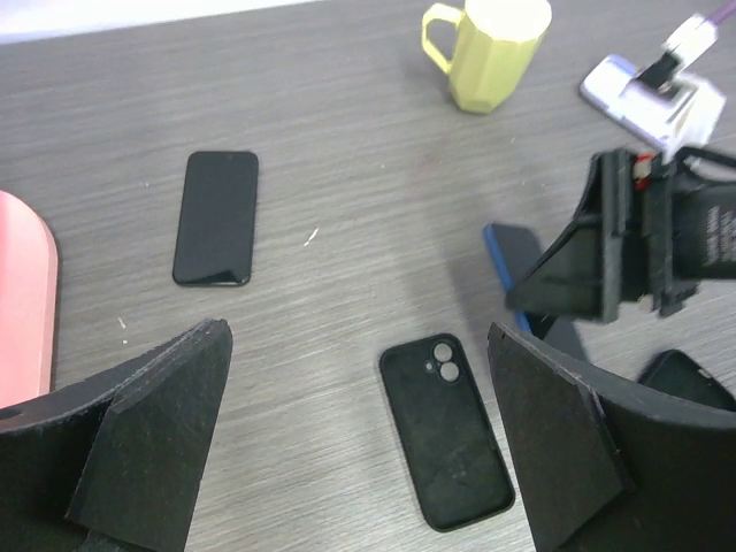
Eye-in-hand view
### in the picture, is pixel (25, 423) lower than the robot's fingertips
Yes.

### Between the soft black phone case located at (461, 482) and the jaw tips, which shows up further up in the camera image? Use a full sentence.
In the camera image, the jaw tips appear further up.

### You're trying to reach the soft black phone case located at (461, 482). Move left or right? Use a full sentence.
To center on the soft black phone case located at (461, 482), the arm must translate right.

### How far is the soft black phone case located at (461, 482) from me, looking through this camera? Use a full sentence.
The image puts the soft black phone case located at (461, 482) at a depth of 364 mm.

